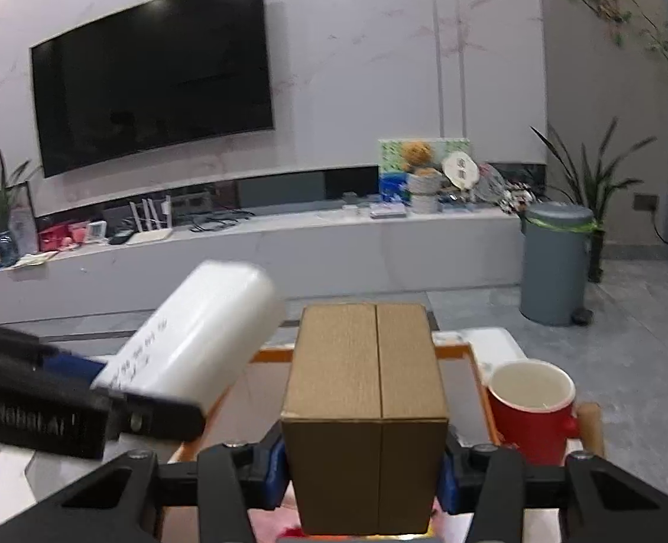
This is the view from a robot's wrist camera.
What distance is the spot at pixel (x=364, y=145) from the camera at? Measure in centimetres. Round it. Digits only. 183
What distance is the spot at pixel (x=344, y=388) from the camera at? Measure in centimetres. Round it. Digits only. 9
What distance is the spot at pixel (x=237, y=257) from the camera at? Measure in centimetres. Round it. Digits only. 176
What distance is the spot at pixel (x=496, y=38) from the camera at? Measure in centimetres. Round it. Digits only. 164
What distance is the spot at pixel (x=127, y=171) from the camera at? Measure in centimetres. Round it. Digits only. 188
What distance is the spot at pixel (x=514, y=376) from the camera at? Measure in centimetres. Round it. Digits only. 37
